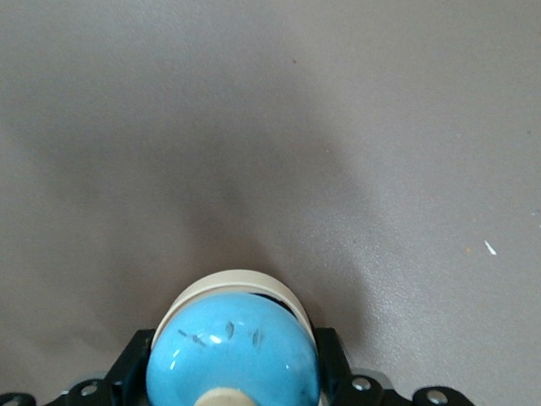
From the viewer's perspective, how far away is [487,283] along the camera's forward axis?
0.498ft

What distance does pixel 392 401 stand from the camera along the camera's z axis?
112 mm

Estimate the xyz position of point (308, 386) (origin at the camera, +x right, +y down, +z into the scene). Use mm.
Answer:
(11, 55, 116)

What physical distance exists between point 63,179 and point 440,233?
0.148 m

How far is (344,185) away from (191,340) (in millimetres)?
78

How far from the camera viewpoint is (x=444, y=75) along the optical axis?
0.149m

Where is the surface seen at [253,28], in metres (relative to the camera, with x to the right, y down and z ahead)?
(-0.007, -0.066, 0.148)

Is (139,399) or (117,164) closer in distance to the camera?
(139,399)

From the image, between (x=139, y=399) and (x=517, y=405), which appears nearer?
(x=139, y=399)

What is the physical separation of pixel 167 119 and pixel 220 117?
2.1 cm

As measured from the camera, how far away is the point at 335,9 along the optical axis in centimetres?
14.8

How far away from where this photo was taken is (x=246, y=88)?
149 mm

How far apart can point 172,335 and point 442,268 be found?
103mm

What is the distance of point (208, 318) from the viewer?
0.118 m

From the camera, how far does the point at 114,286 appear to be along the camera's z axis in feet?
0.500

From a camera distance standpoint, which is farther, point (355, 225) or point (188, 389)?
point (355, 225)

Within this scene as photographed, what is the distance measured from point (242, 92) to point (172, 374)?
10.1 centimetres

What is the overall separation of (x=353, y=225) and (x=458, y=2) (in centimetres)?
9.3

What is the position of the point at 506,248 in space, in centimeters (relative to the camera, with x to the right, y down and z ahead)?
(9.0, 1.8, 15.1)

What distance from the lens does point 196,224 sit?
15.1 cm

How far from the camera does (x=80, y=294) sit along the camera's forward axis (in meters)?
0.152
